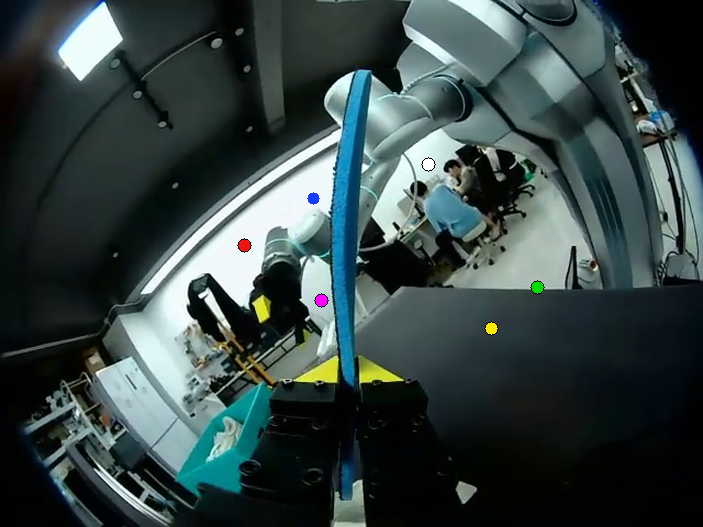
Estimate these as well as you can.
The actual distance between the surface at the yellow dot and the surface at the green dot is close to 1.45 m.
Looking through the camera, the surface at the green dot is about 1.31 m away.
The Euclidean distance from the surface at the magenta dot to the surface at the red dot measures 1.35 m.
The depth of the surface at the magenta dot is 3.15 m.
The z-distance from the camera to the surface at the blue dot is 3.30 m.
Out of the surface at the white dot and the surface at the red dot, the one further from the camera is the surface at the white dot.
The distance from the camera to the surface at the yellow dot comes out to 0.39 m.
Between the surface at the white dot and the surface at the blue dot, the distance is 2.16 m.
